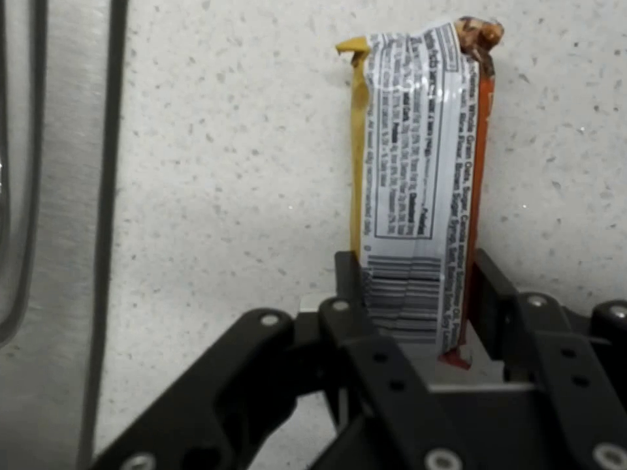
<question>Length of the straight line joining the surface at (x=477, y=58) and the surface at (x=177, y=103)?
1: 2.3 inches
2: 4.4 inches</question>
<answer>2</answer>
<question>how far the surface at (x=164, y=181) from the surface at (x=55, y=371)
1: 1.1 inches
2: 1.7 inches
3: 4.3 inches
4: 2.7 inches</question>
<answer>3</answer>
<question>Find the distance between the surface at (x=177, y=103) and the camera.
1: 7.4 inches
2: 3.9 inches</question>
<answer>1</answer>
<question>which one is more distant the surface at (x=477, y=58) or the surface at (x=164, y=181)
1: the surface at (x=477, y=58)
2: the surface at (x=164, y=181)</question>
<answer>2</answer>
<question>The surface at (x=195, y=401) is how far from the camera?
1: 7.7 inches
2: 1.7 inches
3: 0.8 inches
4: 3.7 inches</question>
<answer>4</answer>
